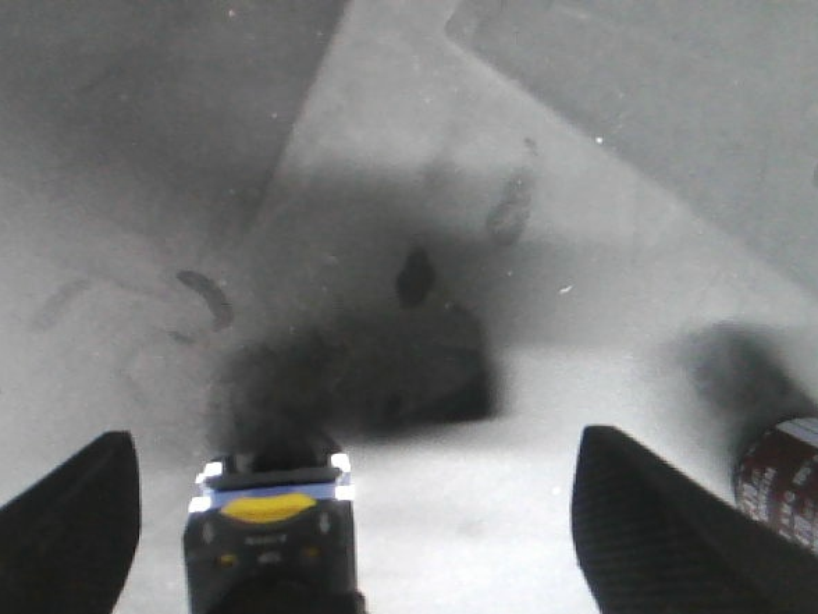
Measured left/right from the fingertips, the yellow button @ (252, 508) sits 17 millimeters left.
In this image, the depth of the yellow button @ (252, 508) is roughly 110 millimeters.
